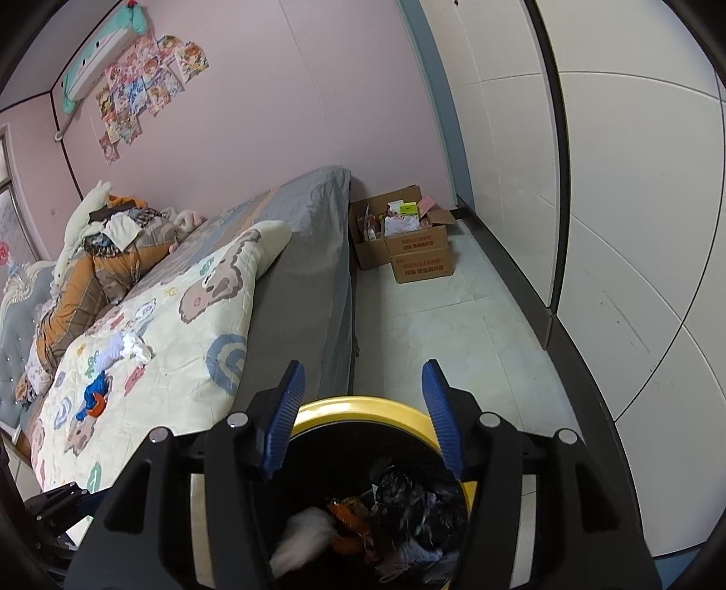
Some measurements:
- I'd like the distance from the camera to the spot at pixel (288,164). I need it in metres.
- From where the picture was taken, the spot at pixel (288,164) is about 1.53 metres away.
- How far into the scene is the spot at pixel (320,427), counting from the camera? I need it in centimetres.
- In camera coordinates, the spot at pixel (320,427) has a depth of 29 centimetres.
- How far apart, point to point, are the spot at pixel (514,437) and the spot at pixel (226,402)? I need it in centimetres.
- As the crow flies, the spot at pixel (514,437) to the spot at pixel (226,402) is 33 centimetres.
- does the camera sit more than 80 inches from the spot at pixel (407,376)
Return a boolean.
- False
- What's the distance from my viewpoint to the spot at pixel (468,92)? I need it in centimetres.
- The spot at pixel (468,92) is at a depth of 77 centimetres.
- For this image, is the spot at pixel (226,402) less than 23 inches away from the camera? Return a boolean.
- True
